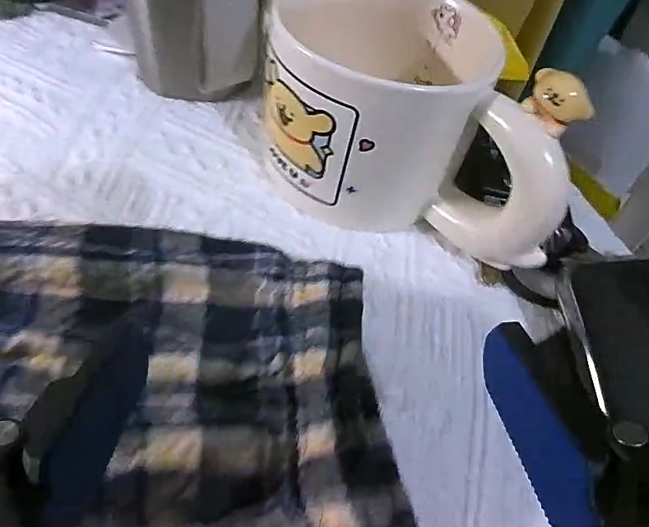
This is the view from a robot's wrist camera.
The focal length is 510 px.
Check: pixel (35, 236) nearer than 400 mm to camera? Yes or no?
Yes.
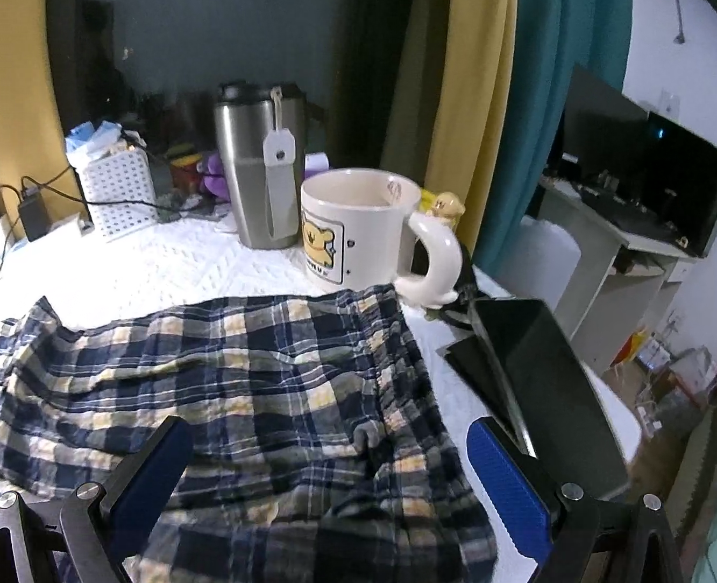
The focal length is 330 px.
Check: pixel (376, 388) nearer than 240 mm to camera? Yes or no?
Yes.
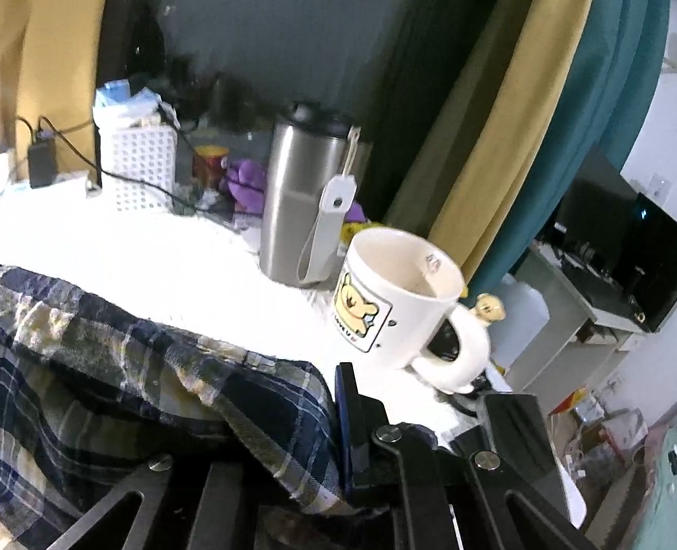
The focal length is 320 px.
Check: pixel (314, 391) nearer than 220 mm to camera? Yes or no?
Yes.
